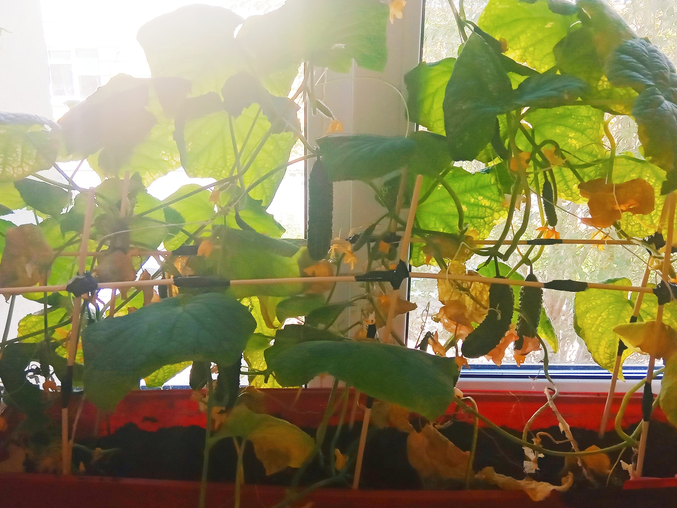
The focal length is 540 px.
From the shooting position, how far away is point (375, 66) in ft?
2.01

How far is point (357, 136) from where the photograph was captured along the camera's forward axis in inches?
20.8

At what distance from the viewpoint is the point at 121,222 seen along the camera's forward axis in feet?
1.98

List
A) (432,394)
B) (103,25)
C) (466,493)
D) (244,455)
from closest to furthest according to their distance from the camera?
(432,394) → (466,493) → (244,455) → (103,25)

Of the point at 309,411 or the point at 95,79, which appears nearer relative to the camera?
the point at 309,411

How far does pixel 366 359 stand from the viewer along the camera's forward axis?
0.48m

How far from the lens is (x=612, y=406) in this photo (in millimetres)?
793

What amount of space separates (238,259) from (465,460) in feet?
1.14

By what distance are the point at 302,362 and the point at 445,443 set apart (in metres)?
0.25

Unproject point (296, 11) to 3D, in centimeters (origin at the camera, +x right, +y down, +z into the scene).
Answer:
(-4, -25, 53)

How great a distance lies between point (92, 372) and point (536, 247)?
0.79m

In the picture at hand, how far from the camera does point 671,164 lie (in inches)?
15.7

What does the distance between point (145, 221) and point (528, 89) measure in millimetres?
453

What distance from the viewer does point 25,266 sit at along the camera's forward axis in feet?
1.85

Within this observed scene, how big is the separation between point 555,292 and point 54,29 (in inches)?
39.2

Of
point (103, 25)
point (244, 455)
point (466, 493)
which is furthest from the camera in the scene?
point (103, 25)

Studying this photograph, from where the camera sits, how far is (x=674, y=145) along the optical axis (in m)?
0.40

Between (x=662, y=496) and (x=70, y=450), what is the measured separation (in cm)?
63

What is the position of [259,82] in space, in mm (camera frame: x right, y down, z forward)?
(-80, -174, 538)

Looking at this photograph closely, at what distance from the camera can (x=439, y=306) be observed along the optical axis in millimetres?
1080

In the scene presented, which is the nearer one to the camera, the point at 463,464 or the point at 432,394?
the point at 432,394

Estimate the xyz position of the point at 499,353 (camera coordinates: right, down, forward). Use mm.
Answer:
(185, 114, 631)
